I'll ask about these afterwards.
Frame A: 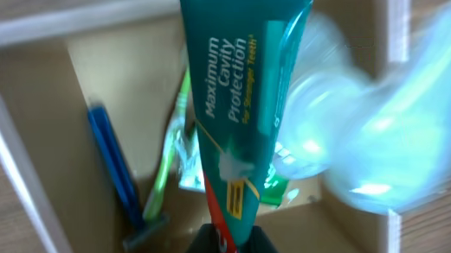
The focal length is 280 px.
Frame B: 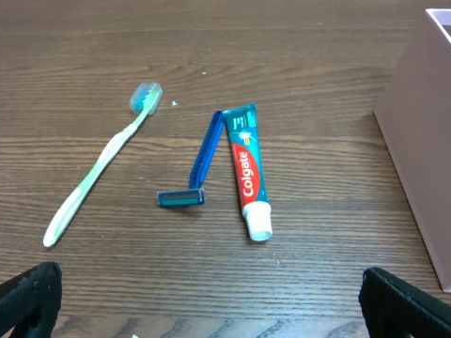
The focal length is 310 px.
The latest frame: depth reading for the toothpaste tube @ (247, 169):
9.8 inches.
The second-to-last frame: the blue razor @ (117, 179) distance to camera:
9.0 inches.
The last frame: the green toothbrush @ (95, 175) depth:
10.3 inches.
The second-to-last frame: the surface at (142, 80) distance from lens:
8.7 inches.
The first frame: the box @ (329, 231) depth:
9.3 inches.
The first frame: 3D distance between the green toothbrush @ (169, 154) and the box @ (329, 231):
6.0 inches.
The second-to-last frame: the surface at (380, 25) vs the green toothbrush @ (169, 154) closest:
The surface at (380, 25).
